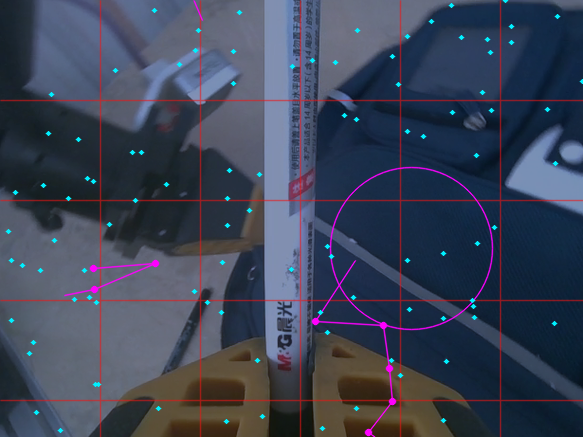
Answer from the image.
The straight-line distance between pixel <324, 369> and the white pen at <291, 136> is 5 cm.
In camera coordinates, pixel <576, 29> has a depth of 29 cm.
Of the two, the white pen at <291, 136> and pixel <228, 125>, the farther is pixel <228, 125>.
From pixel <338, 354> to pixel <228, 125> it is 46 cm.
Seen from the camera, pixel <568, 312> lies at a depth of 20 cm.
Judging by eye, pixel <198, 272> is 39 cm from the camera.
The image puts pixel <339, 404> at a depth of 6 cm.
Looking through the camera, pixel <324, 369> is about 7 cm away.
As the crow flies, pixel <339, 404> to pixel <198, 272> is 35 cm.
